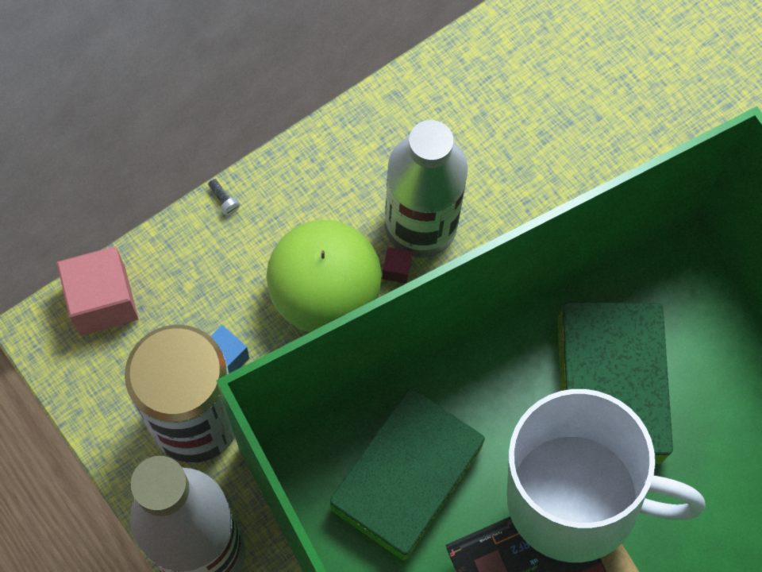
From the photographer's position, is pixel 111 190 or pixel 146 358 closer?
pixel 146 358

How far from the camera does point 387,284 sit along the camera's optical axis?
3.326 feet

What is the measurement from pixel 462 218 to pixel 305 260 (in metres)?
0.156

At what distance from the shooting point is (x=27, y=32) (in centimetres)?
122.4

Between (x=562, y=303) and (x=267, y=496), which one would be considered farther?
(x=562, y=303)

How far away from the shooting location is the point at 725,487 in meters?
0.960

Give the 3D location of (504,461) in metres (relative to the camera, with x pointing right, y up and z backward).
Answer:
(0.090, -0.128, -0.963)

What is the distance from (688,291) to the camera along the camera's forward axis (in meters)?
1.013

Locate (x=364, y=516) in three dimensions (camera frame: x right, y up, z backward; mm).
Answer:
(-11, -160, -917)

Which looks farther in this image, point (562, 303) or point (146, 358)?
point (562, 303)

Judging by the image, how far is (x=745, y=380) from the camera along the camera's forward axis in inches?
38.95

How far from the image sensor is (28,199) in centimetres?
146.6

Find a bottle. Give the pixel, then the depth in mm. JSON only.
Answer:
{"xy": [425, 190], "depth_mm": 922}

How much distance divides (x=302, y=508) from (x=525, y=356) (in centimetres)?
20.1

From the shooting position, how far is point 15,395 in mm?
1801

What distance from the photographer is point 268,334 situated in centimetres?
99.7

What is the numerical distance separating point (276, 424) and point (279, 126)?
839 mm

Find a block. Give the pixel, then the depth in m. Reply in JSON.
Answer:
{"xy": [397, 264], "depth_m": 0.999}

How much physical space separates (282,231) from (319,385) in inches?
6.41
